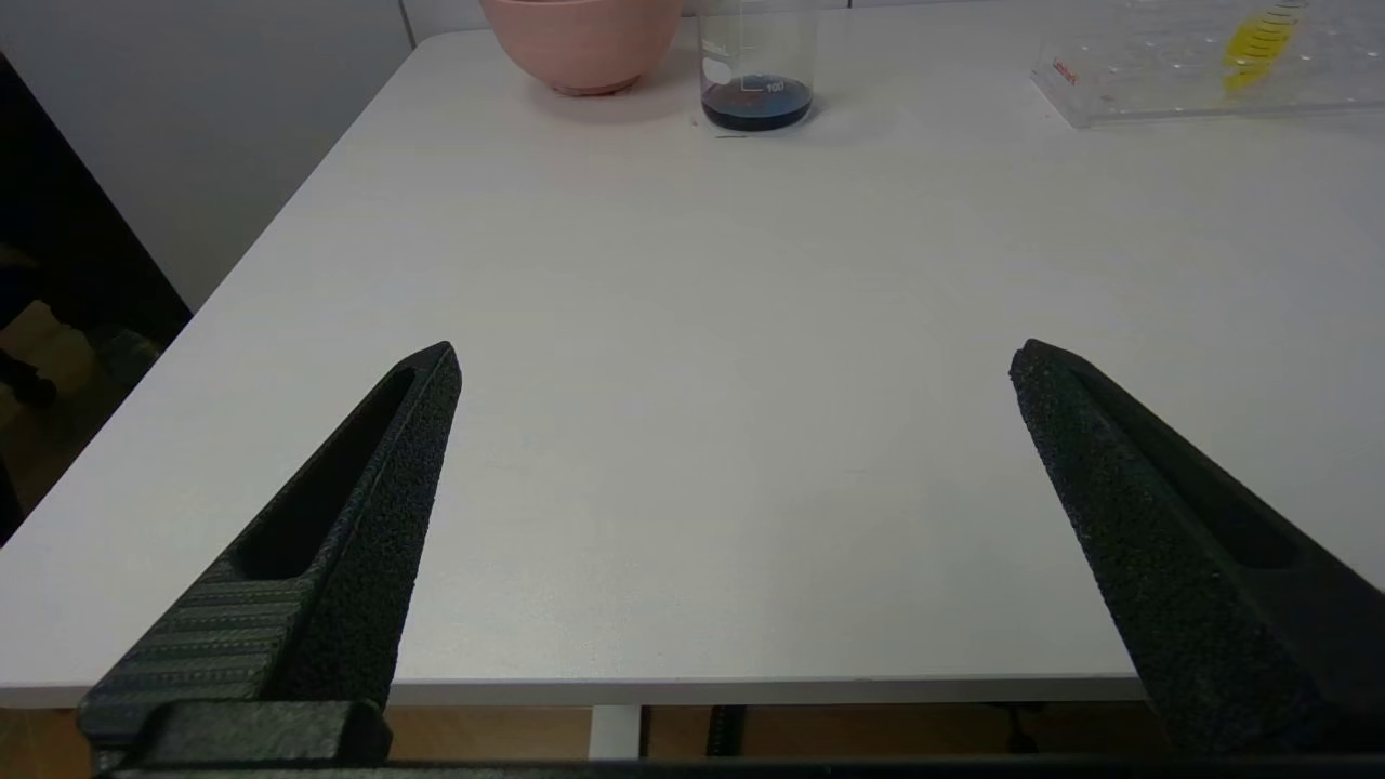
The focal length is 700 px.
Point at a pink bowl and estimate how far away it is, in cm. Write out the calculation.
Location: (584, 44)
Endpoints: (503, 47), (668, 47)
Span in the image = 668 - 503 = 165 px
Real span ~ 11.5 cm
Depth = focal length * real span / span in the image = 700 * 11.5 / 165 = 48.8 cm
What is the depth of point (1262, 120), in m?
0.418
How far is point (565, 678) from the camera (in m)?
0.212
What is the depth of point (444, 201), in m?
0.417
